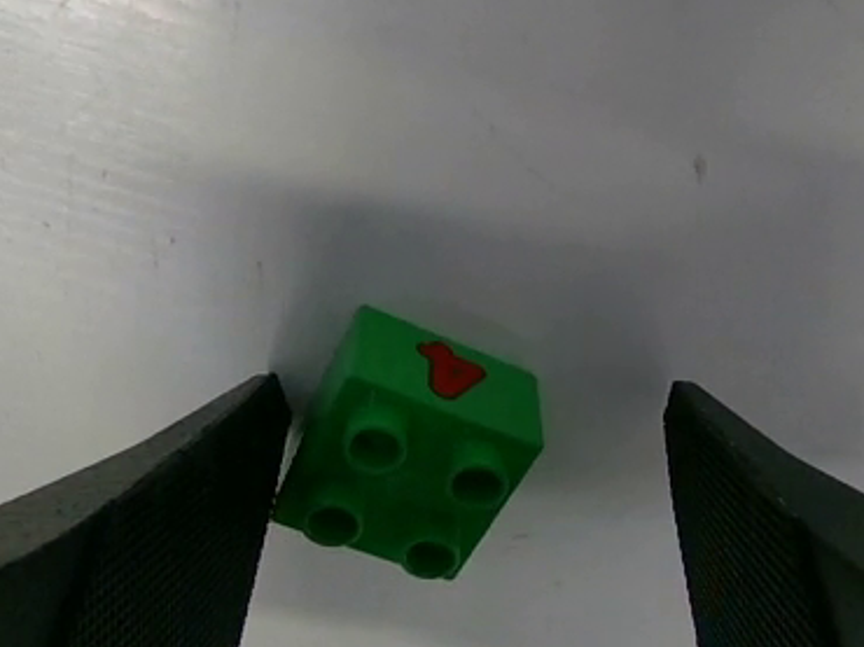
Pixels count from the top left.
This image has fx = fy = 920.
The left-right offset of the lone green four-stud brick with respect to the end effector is 0.3 inches to the left.
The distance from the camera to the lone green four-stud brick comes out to 5.2 inches.
